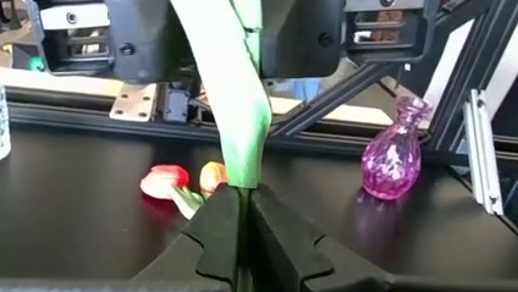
[request] What's the actual width across the flower at (165, 176)?
[A] 33mm
[B] 19mm
[C] 11mm
[reply] A
[request] I'd like the real length of the flower at (165, 176), please.
[A] 158mm
[B] 290mm
[C] 86mm
[D] 47mm
[reply] D
